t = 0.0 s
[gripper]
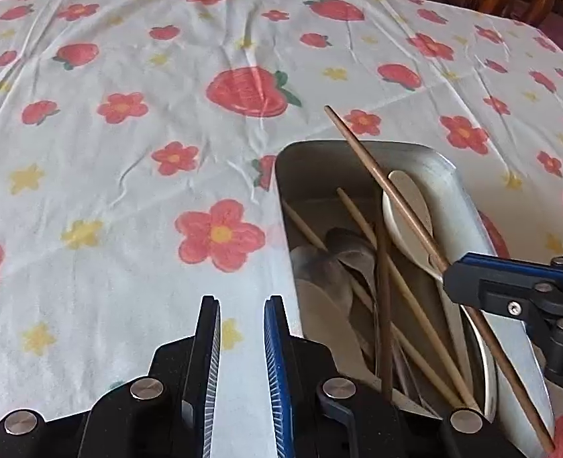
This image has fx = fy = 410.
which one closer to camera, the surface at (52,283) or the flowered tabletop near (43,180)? The surface at (52,283)
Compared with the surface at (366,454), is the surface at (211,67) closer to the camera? No
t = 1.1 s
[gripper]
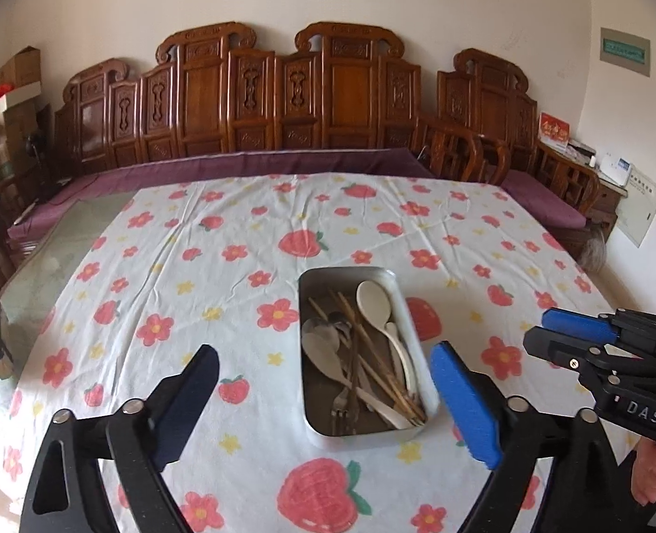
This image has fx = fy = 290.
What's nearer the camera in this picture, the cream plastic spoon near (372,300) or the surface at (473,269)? The cream plastic spoon near (372,300)
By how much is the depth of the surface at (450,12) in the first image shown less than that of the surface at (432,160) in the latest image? 0.521 m
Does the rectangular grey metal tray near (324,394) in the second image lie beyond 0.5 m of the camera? No
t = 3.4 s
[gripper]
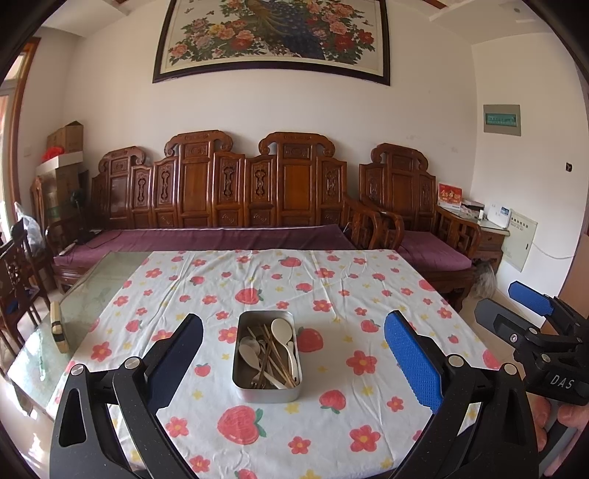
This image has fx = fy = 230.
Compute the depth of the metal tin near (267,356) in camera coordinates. 0.433 m
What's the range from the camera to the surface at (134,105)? 1.169 m
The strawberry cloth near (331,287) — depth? 0.694 m
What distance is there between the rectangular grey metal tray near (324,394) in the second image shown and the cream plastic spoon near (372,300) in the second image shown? 0.130 m
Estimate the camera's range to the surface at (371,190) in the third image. 1.543 m
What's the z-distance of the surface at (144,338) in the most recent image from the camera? 0.437 m
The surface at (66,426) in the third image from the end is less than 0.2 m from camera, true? Yes
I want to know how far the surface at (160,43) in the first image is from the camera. 0.393 m
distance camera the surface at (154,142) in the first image 0.302 m
